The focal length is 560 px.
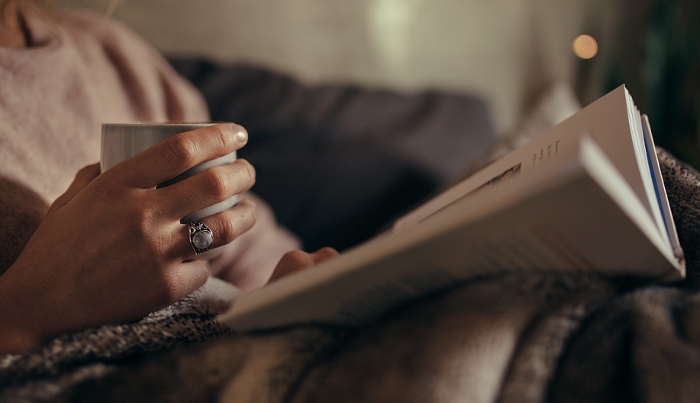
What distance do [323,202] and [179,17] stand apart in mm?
658

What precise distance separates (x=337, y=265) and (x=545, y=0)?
1.79 m

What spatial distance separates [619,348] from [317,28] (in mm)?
1381

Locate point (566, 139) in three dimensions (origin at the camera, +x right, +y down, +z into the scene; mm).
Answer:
(158, -45, 394)

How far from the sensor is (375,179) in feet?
3.47

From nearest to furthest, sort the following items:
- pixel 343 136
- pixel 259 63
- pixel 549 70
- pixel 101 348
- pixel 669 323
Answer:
pixel 669 323 → pixel 101 348 → pixel 343 136 → pixel 259 63 → pixel 549 70

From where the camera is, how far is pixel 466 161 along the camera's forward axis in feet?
4.11

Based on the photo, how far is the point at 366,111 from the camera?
121 centimetres

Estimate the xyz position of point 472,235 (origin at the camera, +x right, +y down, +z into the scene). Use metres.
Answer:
(0.07, 0.02, 0.30)

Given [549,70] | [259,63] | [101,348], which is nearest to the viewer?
[101,348]

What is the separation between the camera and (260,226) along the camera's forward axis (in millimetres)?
866

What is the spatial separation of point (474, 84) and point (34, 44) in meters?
1.32

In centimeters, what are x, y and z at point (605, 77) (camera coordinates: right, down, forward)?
(83, -40, 175)

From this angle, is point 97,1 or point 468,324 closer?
point 468,324

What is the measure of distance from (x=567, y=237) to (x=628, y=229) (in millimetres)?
31

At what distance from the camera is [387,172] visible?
3.52ft

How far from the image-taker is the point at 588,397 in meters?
0.29

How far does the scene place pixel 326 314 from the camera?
1.21 feet

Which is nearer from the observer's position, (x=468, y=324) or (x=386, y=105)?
(x=468, y=324)

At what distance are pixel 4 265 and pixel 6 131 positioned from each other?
165 millimetres

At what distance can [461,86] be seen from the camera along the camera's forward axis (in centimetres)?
176

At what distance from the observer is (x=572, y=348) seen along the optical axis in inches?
12.5

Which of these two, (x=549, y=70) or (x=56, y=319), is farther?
(x=549, y=70)
